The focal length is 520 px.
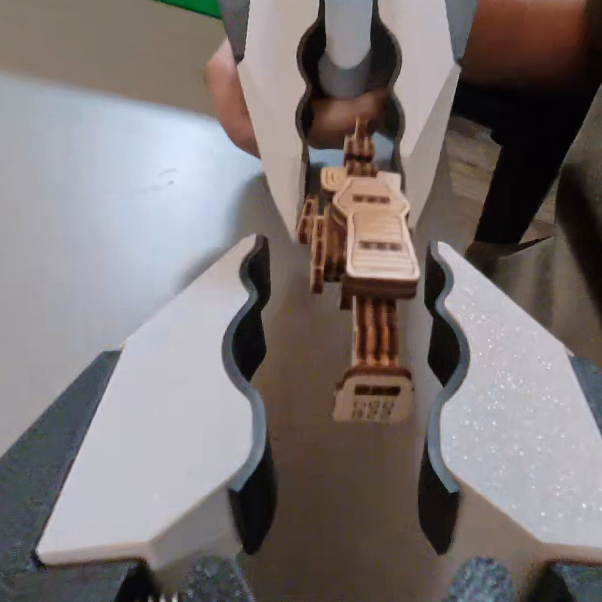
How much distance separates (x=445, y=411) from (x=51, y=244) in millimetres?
189

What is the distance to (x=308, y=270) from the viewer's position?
247mm

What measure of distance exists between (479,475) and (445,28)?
0.162 meters

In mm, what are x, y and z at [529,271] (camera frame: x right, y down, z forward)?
(118, -16, 255)

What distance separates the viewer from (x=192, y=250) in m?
0.237

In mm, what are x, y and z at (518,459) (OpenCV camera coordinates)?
(31, 22, 71)

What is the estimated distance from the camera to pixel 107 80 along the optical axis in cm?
30.3

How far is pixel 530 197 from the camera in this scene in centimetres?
43.1

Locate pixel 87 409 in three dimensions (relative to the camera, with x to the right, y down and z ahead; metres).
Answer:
(-0.032, 0.017, 0.085)

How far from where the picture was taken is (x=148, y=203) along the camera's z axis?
0.814ft

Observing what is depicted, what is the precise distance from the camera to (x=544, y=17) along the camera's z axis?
32.0cm

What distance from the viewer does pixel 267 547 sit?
0.165 metres

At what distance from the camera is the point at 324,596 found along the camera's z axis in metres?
0.159

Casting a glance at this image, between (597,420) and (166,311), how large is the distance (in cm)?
8.0

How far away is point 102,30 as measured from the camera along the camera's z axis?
1.101 ft
